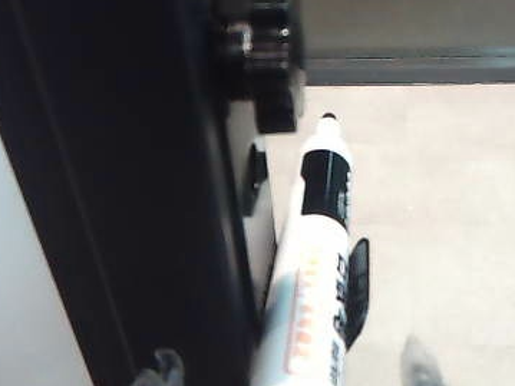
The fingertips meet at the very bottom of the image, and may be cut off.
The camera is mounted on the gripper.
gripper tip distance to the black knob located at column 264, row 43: 1.9 inches.
